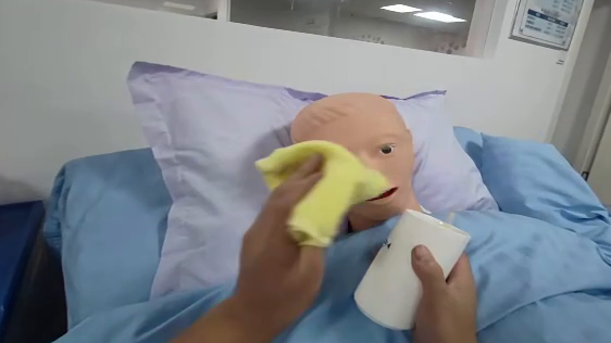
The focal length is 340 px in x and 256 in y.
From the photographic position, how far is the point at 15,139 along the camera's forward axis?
0.739 meters

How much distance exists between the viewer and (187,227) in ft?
1.512

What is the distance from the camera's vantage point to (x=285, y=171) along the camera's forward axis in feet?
1.040

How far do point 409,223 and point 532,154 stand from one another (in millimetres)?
524

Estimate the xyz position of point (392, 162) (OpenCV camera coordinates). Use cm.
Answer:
(10.3, -1.3, 39.1)

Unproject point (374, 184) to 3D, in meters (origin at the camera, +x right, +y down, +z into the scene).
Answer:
(0.055, 0.013, 0.266)

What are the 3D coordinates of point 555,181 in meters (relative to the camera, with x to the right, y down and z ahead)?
(0.492, 0.033, 0.605)

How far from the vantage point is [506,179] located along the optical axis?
2.139 ft

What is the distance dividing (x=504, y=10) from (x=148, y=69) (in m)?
1.365

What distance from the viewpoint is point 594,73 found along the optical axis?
2.089 m

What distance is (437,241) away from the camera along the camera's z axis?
30.9 centimetres

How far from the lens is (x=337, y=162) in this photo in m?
0.259

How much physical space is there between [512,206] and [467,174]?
0.129 m

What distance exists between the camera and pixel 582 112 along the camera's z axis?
2.352 meters

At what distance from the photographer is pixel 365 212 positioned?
0.420 metres
